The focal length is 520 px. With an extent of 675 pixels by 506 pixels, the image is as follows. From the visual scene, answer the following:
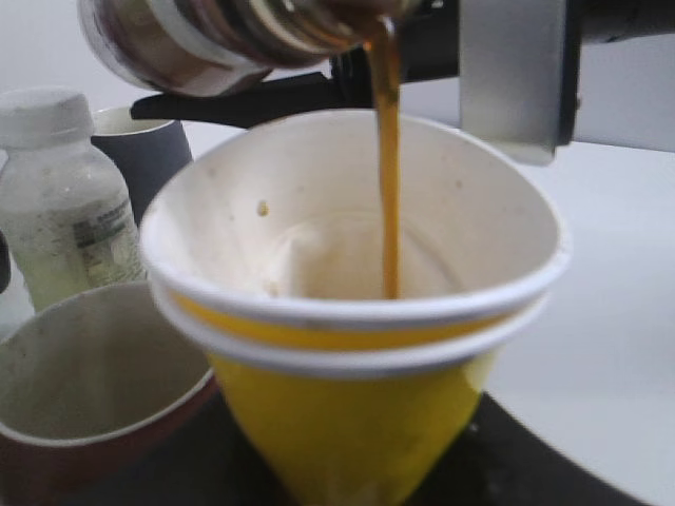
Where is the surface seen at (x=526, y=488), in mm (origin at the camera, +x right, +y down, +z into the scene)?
(23, 31, 64)

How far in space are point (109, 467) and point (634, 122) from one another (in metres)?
0.582

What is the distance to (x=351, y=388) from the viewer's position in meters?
0.060

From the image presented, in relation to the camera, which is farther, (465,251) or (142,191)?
(142,191)

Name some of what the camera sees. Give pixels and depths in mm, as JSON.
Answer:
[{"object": "dark red mug", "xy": [85, 400], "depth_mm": 202}]

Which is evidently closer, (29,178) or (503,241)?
(503,241)

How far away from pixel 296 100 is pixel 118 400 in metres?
0.139

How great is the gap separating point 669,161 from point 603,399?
36.0 cm

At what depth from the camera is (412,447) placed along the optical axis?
6.9 cm

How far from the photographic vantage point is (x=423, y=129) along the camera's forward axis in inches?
4.48

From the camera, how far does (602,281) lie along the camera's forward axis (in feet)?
1.119

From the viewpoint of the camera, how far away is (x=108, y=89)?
568mm

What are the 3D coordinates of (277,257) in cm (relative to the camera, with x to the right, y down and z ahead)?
(-1.3, 0.5, 11.7)

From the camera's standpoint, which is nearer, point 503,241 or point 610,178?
point 503,241

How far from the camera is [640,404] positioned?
0.253 m

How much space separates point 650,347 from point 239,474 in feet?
0.943

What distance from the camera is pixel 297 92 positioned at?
0.190 metres

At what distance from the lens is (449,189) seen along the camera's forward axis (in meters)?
0.113
